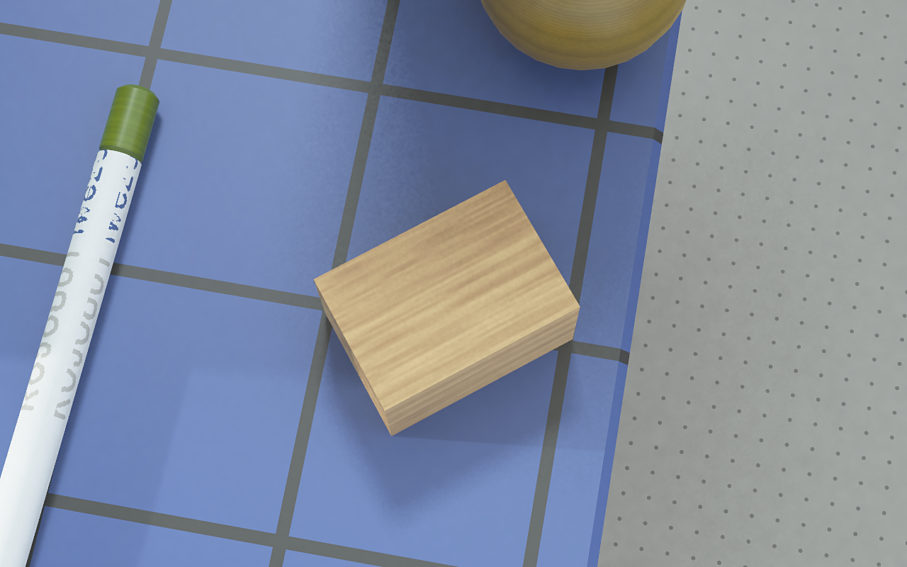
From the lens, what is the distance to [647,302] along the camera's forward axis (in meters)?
1.248

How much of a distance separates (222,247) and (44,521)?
0.062 metres

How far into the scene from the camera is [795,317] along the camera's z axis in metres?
1.243

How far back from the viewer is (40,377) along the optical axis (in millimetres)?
297

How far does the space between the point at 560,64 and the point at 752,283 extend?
3.191 ft

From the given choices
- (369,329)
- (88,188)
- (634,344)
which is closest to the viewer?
(369,329)

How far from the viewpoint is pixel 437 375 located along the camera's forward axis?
28.1 cm

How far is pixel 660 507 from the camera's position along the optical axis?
1.202 metres

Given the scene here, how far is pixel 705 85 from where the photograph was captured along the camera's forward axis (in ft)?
4.264

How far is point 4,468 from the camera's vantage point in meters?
0.294

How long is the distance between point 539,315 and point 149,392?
7.8cm

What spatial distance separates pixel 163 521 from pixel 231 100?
0.281ft

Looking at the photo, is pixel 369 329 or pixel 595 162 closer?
pixel 369 329

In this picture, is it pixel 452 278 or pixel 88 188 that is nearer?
pixel 452 278

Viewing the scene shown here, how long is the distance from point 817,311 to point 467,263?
998 millimetres

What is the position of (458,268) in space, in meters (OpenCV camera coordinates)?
(0.001, -0.003, 0.287)

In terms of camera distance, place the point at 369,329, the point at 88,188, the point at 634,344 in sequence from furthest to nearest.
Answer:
the point at 634,344 > the point at 88,188 > the point at 369,329

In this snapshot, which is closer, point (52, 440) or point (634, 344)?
point (52, 440)

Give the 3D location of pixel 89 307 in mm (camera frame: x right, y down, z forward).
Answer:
(-69, 5, 302)

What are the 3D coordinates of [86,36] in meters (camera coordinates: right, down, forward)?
(-0.075, -0.051, 0.326)

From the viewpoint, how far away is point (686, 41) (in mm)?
1311

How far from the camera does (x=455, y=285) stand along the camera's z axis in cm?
28.6
